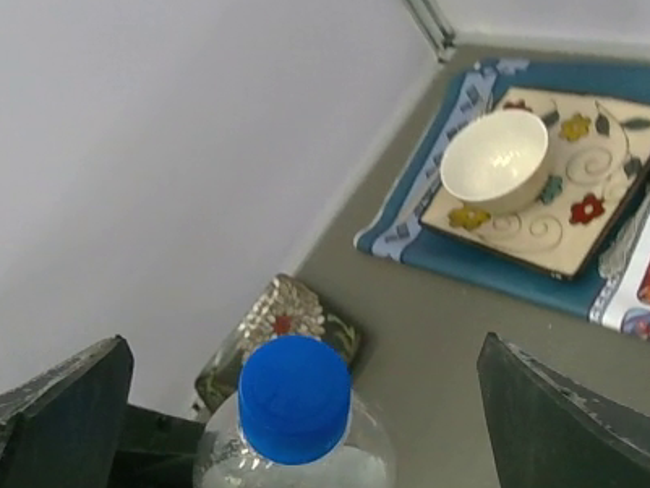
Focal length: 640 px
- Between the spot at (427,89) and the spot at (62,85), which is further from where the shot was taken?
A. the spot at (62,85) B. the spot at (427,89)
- B.
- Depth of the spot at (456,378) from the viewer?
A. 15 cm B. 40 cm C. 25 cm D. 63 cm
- D.
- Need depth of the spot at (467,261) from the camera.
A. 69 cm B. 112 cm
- A.
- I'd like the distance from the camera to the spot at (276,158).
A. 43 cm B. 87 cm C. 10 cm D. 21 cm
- B.
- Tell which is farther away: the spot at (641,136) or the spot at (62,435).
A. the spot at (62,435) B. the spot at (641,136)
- B.
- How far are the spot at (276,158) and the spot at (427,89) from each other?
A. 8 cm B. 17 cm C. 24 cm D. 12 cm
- C.
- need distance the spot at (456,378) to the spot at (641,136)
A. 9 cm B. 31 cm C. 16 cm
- B.
